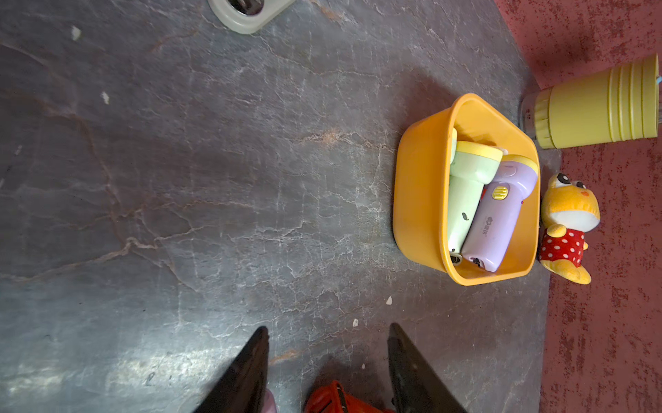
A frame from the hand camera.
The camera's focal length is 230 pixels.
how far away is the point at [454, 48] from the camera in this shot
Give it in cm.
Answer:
31.8cm
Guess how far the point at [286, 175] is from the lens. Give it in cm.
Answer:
17.9cm
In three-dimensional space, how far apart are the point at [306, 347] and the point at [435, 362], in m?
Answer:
0.206m
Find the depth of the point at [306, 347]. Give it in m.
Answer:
0.190m
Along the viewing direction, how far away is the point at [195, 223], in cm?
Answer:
14.5cm
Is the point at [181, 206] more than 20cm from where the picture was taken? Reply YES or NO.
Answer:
NO
